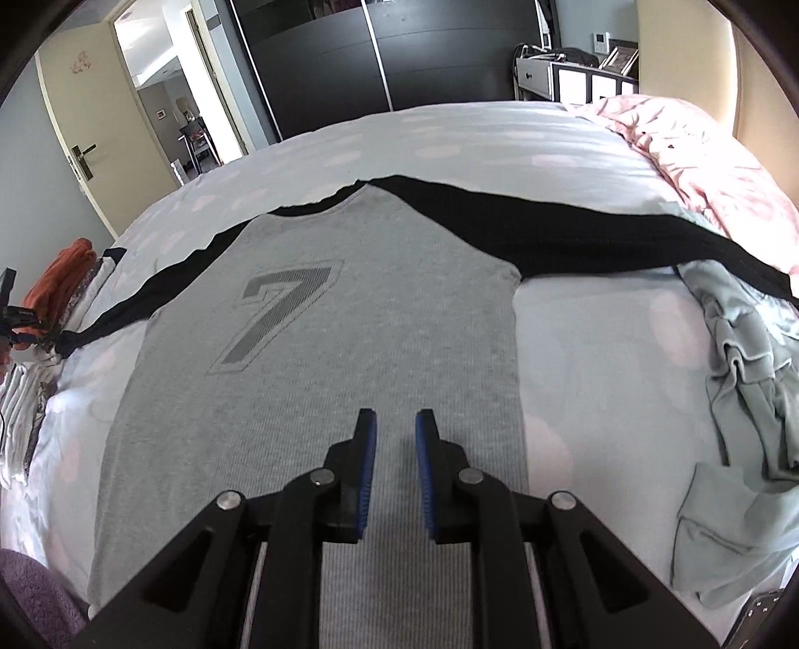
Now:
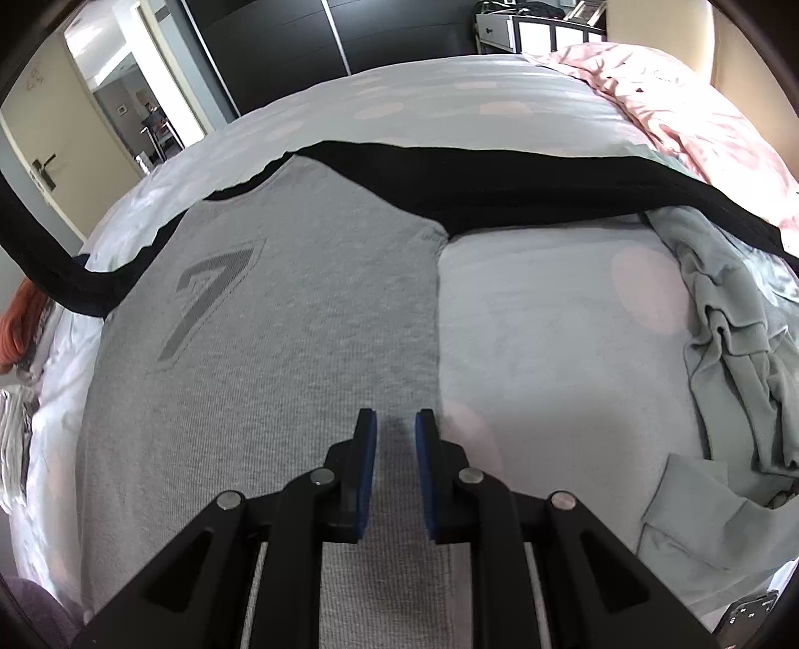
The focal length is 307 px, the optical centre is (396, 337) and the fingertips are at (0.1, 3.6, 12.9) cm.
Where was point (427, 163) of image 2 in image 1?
[497, 210]
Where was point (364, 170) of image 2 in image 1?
[439, 209]
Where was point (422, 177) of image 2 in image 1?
[494, 222]
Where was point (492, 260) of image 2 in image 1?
[557, 302]
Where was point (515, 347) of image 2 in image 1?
[579, 374]
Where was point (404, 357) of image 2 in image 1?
[492, 377]
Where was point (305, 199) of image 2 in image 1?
[382, 228]
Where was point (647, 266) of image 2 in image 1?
[678, 311]
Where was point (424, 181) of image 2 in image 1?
[496, 226]
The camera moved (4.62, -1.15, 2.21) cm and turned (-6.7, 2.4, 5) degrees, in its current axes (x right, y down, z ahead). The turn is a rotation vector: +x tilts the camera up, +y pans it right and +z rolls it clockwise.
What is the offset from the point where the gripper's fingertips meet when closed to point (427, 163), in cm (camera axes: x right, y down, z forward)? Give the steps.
Match in image 1: (497, 210)
Lens distortion: too large to triangulate
Estimated depth ≈ 23.1 cm
Right of the camera ≈ 2.7 cm
Down from the camera ≈ -14.8 cm
From the fingertips = (right, down, depth) − fingertips = (2.7, -14.8, 23.1) − (0.1, 3.6, 12.9) = (2.6, -18.4, 10.2) cm
Would the fingertips close on that exact spot? no
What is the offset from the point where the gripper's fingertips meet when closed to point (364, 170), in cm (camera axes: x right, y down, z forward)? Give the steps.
Match in image 1: (439, 209)
Lens distortion: too large to triangulate
Estimated depth ≈ 24.4 cm
Right of the camera ≈ -2.9 cm
Down from the camera ≈ -14.9 cm
From the fingertips = (right, down, depth) − fingertips = (-2.9, -14.9, 24.4) − (0.1, 3.6, 12.9) = (-3.0, -18.5, 11.5) cm
Would the fingertips close on that exact spot? no
